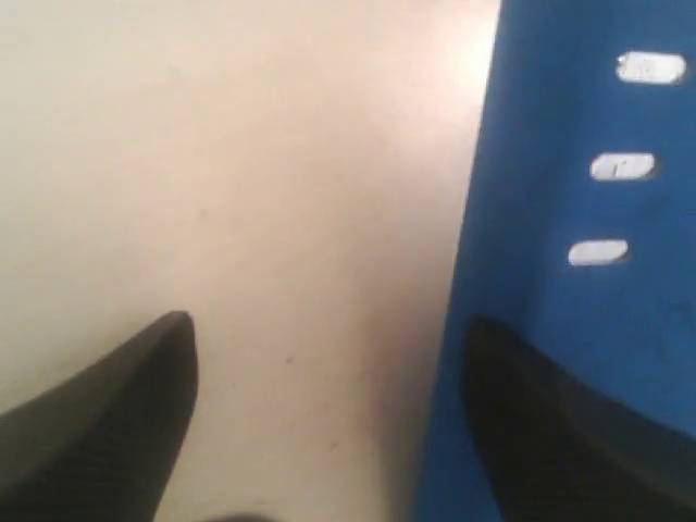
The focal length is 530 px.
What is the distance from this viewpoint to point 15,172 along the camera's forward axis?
11.9 centimetres

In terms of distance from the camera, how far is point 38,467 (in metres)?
0.058

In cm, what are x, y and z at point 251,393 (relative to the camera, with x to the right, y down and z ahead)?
(-2.6, 4.3, 14.8)

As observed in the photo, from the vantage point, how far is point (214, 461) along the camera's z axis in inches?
5.52

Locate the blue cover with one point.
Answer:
(588, 314)

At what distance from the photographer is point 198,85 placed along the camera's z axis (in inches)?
5.75

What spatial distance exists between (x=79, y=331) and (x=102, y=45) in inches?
2.73

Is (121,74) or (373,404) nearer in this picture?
(121,74)

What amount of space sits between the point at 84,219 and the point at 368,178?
0.287 ft

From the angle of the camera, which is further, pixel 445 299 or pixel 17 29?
pixel 445 299

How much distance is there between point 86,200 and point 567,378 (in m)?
0.110

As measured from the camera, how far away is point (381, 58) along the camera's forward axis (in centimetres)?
18.6

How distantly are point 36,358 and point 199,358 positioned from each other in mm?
37

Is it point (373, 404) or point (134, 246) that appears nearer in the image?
point (134, 246)

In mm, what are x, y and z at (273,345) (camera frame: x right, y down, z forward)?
(-21, 31, 153)

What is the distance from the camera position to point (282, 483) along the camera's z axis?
0.151 meters

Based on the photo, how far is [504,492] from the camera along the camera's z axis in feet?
0.340

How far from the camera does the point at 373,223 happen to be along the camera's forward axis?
178 mm
